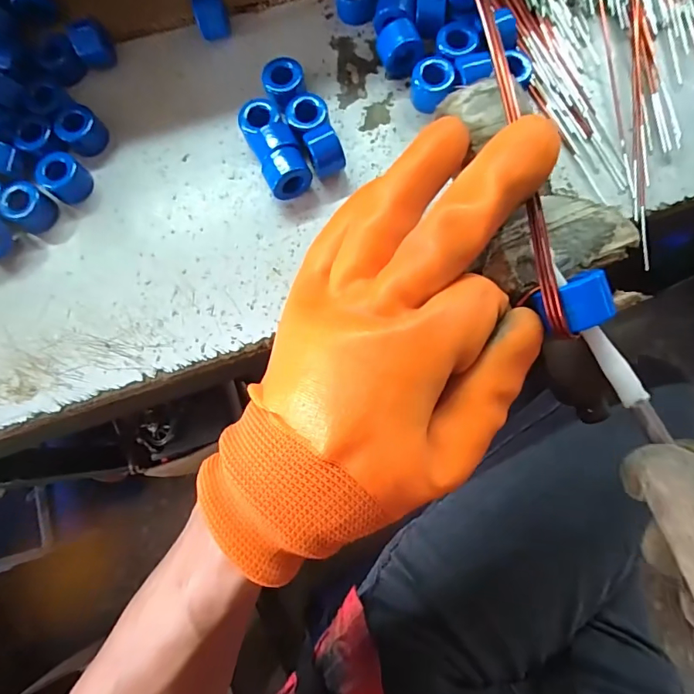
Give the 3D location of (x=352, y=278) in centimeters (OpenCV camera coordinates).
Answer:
(0.2, -2.8, 19.1)

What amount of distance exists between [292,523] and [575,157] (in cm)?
27.1

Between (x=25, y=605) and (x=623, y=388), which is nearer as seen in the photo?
(x=623, y=388)

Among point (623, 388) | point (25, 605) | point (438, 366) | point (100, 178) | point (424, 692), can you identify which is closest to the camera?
point (438, 366)

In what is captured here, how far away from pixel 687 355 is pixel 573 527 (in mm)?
901

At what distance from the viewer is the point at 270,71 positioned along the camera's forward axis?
298 mm

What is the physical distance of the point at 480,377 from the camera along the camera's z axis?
0.177 m

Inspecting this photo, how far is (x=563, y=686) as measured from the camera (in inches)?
13.81

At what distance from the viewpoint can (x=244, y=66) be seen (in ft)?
1.068

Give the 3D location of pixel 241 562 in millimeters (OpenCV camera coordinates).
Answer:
(-42, 86, 184)

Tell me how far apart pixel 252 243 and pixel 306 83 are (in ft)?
0.403

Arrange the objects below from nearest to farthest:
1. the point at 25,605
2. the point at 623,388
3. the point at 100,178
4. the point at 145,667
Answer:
the point at 623,388 < the point at 145,667 < the point at 100,178 < the point at 25,605

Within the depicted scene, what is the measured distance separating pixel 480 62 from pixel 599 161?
0.097m

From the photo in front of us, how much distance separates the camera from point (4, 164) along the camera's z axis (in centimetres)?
30.1

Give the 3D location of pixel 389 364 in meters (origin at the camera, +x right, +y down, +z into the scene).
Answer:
(0.015, 0.006, 0.162)

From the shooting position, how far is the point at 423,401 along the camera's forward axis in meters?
0.166

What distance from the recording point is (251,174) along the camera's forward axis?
1.004ft

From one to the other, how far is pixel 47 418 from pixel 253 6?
31.8 centimetres

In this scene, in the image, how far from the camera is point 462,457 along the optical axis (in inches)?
6.96

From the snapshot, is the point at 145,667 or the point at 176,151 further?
the point at 176,151

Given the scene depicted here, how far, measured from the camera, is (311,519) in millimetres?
178

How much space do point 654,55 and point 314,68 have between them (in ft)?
0.734

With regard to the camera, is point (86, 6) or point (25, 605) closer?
point (86, 6)
